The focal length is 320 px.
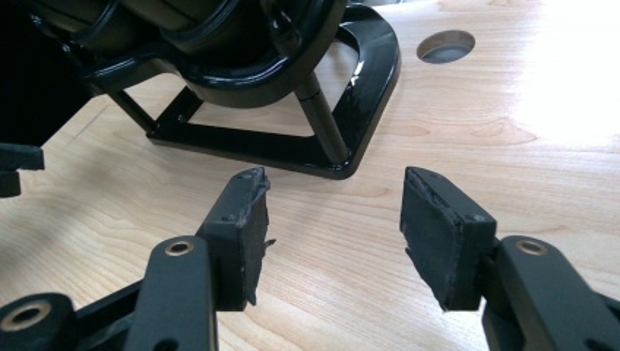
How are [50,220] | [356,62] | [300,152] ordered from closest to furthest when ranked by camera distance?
[300,152], [356,62], [50,220]

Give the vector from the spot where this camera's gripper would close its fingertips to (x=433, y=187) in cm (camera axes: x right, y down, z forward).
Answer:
(2.5, -0.3, -2.6)

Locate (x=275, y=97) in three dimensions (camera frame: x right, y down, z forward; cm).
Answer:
(-1.9, -4.4, 18.0)

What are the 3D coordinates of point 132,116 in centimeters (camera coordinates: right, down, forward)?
(-19.5, -6.5, 34.9)

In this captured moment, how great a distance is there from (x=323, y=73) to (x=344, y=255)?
20.5 cm

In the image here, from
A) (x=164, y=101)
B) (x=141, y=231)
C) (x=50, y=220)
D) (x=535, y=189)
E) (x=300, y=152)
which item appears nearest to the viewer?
(x=535, y=189)

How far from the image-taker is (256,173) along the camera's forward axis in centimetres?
10.0

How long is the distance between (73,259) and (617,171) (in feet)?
1.408

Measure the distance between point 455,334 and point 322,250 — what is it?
90 mm

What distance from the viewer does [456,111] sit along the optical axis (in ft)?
0.795

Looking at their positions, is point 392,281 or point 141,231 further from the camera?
point 141,231

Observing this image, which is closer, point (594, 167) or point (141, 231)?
point (594, 167)

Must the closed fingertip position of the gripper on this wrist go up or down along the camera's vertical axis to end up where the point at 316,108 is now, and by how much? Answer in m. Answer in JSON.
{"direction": "up", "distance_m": 0.048}

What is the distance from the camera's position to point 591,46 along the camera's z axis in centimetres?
23.3

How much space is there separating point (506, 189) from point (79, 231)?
387 millimetres

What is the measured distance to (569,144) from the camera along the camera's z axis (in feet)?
0.643

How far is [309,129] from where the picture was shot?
0.291 metres

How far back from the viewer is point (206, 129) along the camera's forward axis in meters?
0.333

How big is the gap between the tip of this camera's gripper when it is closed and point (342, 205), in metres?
0.119

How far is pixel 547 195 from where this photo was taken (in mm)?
183

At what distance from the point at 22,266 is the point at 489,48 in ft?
1.636

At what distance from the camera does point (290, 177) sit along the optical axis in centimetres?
26.4

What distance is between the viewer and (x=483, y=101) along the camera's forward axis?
239 millimetres

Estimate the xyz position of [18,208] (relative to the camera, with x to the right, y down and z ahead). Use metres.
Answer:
(-0.374, 0.043, 0.406)

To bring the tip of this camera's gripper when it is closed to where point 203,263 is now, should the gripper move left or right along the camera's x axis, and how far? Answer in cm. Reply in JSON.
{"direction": "left", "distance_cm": 3.0}

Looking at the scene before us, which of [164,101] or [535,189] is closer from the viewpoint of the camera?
[535,189]
